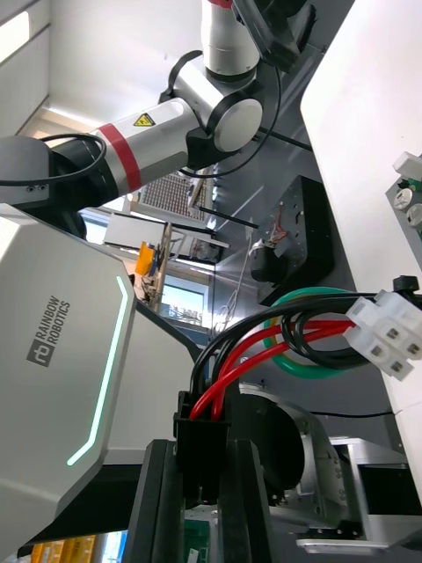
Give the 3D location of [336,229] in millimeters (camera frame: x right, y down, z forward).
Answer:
(773, -317, 2047)

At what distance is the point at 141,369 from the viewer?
0.316 metres

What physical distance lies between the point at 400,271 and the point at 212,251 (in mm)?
3594

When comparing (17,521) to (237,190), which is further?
(237,190)

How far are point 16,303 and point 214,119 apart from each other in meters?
0.352

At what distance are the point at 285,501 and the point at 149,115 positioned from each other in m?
0.550

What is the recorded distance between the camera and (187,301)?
4033 millimetres

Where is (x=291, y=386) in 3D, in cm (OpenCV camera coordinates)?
(48.4, 59.0, 195.6)

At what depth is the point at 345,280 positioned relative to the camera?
1763 mm

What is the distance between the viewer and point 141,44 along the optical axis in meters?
4.088

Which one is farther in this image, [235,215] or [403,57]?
[235,215]

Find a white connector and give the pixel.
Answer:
[385,334]

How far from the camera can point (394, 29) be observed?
64.1cm

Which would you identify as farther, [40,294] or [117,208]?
[117,208]

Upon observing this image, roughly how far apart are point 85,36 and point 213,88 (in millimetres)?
4689

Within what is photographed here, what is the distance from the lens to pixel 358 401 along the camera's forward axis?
4.781ft

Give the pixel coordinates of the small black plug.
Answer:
[200,435]

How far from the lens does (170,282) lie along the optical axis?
13.567 ft

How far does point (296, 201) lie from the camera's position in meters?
2.146
